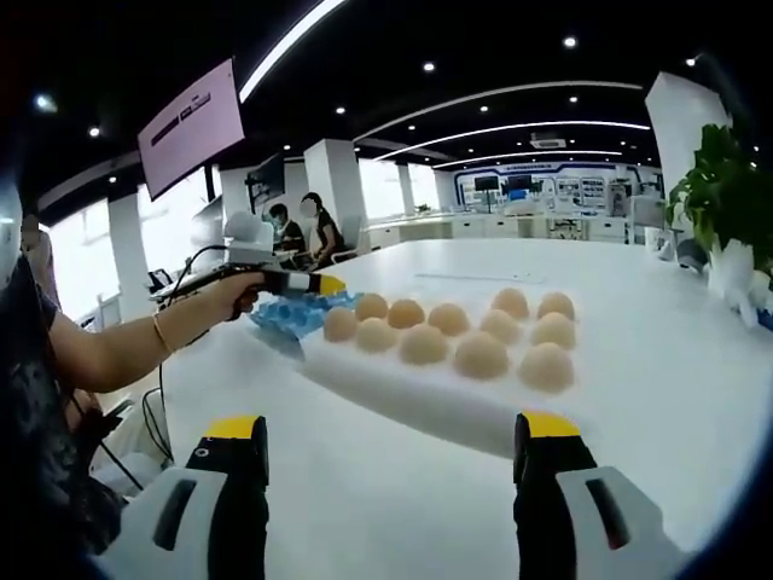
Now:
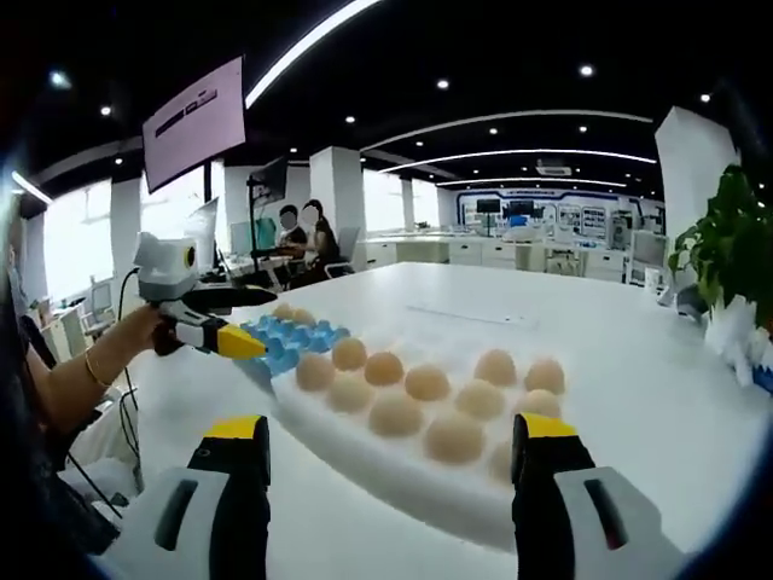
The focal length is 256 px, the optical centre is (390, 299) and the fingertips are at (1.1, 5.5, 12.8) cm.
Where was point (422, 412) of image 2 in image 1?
[446, 343]
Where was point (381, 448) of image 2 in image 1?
[411, 376]
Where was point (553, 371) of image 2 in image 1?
[563, 303]
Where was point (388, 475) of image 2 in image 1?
[419, 397]
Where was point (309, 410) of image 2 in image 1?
[339, 357]
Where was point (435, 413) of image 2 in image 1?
[459, 342]
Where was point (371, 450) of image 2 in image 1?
[401, 379]
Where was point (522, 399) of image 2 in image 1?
[538, 326]
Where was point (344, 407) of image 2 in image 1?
[372, 349]
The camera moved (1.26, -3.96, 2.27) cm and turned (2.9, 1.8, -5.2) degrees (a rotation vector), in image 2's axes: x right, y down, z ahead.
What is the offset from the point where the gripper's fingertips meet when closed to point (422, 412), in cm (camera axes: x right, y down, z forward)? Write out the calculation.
Match in image 1: (446, 343)
Lens distortion: too large to triangulate
Depth: about 19.6 cm
Right of the camera: about 2.6 cm
Down from the camera: about 9.4 cm
Offset = (right, down, depth) - fingertips = (2.6, 9.4, 19.6) - (1.1, 5.5, 12.8) = (1.5, 3.9, 6.8) cm
Between the fingers? no
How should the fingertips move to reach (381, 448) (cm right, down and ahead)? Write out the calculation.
Match in image 1: (411, 376)
Lens distortion: too large to triangulate
Depth: about 16.6 cm
Right of the camera: about -0.7 cm
Down from the camera: about 11.0 cm
Offset = (right, down, depth) - fingertips = (-0.7, 11.0, 16.6) - (1.1, 5.5, 12.8) = (-1.8, 5.5, 3.8) cm
Between the fingers? no
